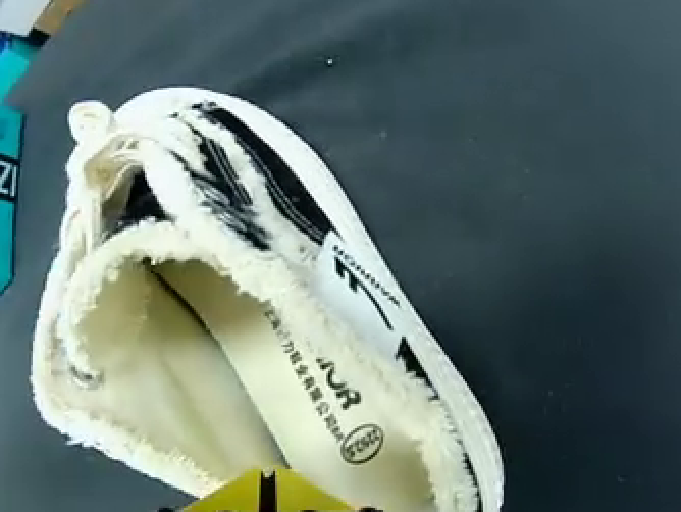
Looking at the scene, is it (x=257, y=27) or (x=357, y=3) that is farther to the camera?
(x=257, y=27)

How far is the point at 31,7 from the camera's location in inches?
40.21

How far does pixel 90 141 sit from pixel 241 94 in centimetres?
11.5

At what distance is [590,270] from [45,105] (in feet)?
1.614

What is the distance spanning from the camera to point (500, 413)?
5.66 inches

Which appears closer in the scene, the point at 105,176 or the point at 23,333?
the point at 105,176

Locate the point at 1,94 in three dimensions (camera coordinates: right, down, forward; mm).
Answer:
(-1270, -690, 1203)

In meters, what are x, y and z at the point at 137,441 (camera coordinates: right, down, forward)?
(-0.055, 0.051, 0.101)

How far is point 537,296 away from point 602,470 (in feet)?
0.230

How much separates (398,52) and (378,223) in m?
0.088

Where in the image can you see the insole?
(245,345)

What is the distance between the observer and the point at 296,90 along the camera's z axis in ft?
0.701

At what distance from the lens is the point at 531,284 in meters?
0.150

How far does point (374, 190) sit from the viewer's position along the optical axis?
184 mm

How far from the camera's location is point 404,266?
17.2cm

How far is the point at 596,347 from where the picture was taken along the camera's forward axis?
0.135 metres

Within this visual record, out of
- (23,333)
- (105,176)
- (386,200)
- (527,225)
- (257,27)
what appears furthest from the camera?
(23,333)

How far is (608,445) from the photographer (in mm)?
124
